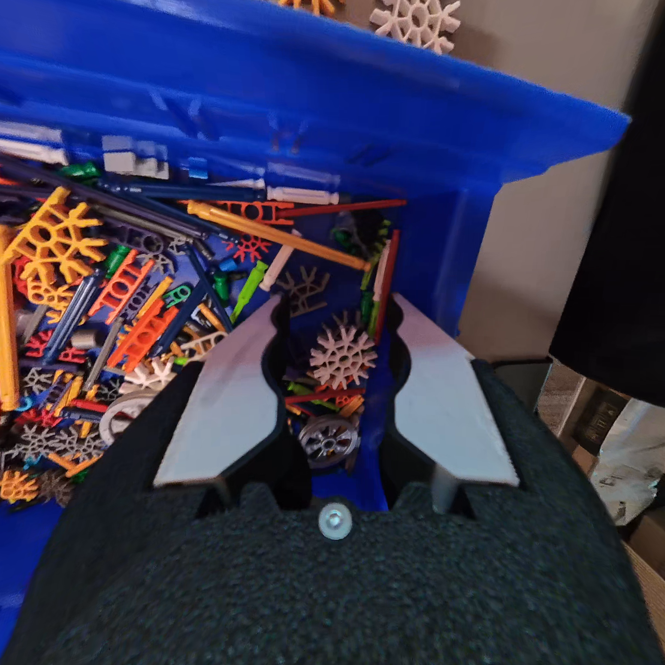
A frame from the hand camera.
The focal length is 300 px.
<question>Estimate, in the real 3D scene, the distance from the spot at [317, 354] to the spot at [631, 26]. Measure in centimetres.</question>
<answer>Somewhere around 22.6 cm.</answer>
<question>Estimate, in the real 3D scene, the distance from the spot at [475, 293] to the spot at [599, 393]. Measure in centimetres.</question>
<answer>Somewhere around 207.0 cm.</answer>
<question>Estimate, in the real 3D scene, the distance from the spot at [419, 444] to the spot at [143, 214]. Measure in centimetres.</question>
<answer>Somewhere around 13.3 cm.</answer>
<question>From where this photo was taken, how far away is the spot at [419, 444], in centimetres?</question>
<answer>About 6.8 cm.</answer>
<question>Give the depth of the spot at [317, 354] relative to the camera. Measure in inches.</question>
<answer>That's 6.4 in.</answer>
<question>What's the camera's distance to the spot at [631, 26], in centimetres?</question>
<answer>Somewhere near 14.2 cm.</answer>
